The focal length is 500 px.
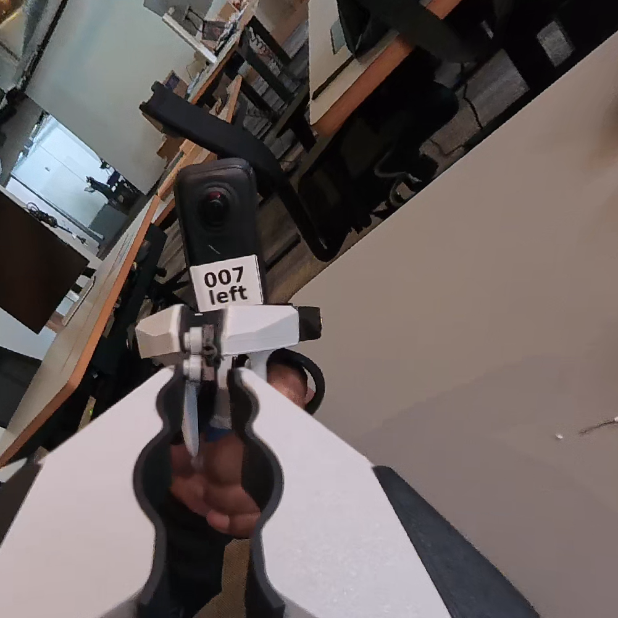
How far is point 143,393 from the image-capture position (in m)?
0.109

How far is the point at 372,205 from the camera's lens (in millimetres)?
1537

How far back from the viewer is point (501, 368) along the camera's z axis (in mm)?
304

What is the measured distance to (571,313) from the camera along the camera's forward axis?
0.979 ft

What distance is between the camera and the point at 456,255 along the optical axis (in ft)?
1.320

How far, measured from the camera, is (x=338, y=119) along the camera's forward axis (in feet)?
3.060

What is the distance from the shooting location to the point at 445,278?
1.294ft
